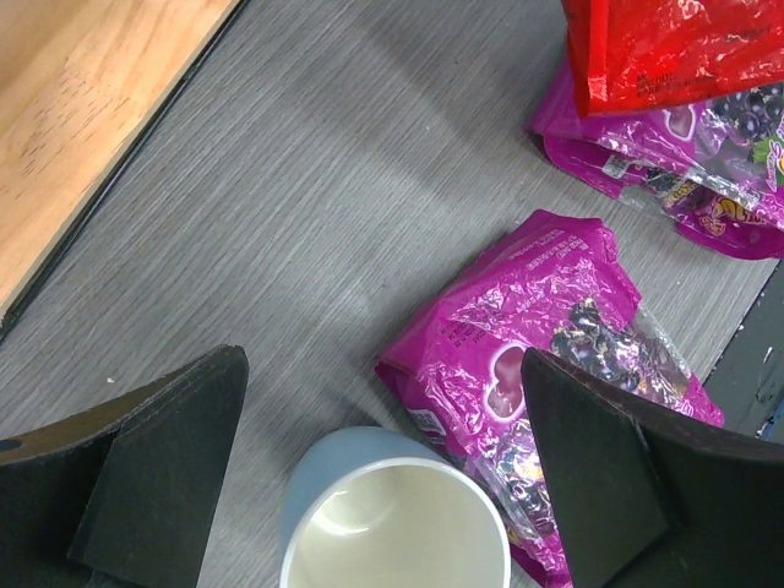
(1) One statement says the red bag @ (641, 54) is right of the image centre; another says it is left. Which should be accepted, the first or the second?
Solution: the first
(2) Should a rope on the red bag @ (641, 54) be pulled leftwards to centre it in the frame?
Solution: yes
